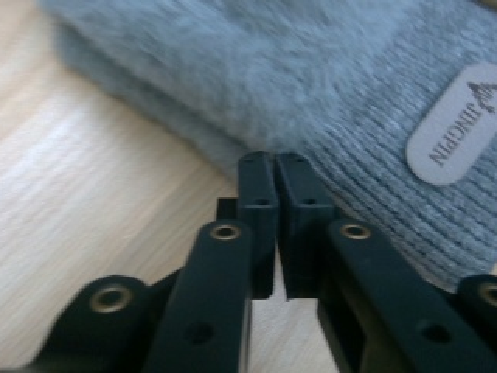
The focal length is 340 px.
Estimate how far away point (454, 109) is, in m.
0.11
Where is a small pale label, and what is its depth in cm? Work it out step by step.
Pixel: (463, 122)
Edge pixels: (437, 103), (489, 143)
Size in pixels = √((489 − 437)² + (143 − 103)²) = 66 px
Real size ≈ 2.0 cm
Depth = focal length × real size ÷ size in pixels = 340 × 2.0 ÷ 66 = 10.3 cm
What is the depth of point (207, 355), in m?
0.05
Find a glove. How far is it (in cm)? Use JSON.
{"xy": [311, 78], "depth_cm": 12.7}
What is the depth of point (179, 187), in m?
0.13
